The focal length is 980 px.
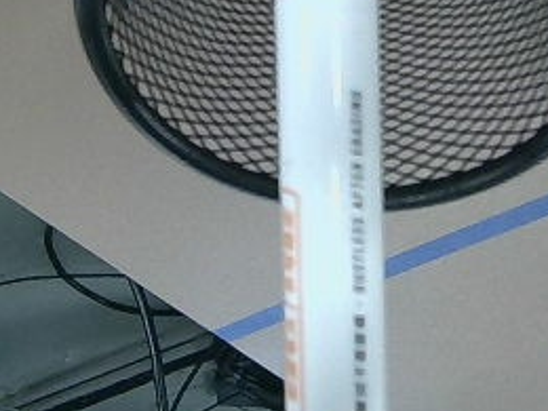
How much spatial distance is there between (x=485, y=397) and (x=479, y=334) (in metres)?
0.054

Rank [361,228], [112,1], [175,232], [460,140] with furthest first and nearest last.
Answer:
1. [175,232]
2. [460,140]
3. [112,1]
4. [361,228]

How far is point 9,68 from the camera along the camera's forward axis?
0.313 meters

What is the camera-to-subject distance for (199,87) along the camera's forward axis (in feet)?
0.639

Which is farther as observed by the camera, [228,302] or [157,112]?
[228,302]

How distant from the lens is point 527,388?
0.446 meters

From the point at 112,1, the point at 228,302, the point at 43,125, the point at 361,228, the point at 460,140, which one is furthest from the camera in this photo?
the point at 228,302

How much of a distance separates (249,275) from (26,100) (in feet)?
0.388

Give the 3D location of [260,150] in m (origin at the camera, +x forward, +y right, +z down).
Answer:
(0.196, -0.003, -0.011)

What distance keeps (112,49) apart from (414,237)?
216mm

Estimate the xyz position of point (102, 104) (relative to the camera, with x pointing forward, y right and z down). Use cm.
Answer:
(32.2, -5.7, -3.4)

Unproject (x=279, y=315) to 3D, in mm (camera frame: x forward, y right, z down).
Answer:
(416, 2, 45)

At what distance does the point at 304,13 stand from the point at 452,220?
0.245 m

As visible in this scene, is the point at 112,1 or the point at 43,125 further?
the point at 43,125

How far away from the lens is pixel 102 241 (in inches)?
15.08

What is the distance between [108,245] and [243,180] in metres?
0.202

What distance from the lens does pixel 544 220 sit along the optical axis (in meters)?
0.352

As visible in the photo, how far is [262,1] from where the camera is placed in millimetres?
221

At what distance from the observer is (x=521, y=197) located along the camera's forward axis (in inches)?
13.52

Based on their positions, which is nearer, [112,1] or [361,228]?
[361,228]

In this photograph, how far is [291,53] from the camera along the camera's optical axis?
121 mm

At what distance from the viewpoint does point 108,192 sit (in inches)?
14.14
